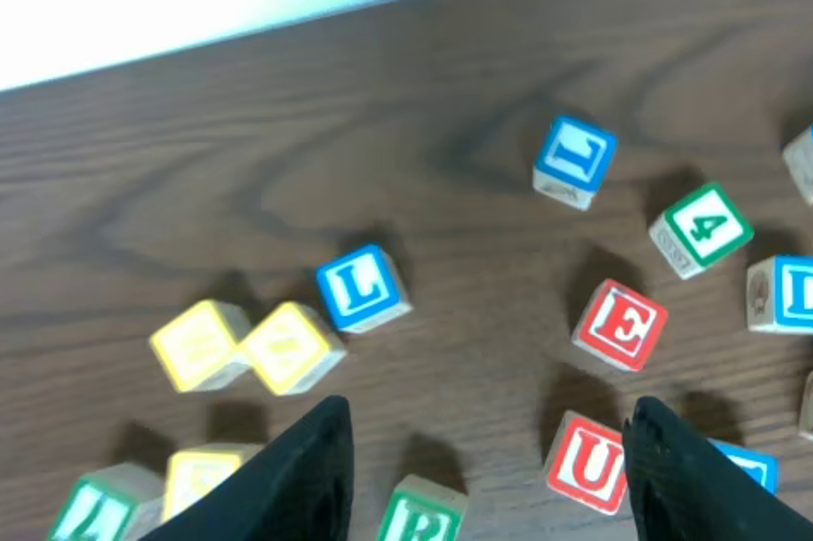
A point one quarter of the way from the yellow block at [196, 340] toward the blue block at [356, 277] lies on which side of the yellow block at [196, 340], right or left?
Right
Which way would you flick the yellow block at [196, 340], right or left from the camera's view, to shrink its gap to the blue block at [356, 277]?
Right
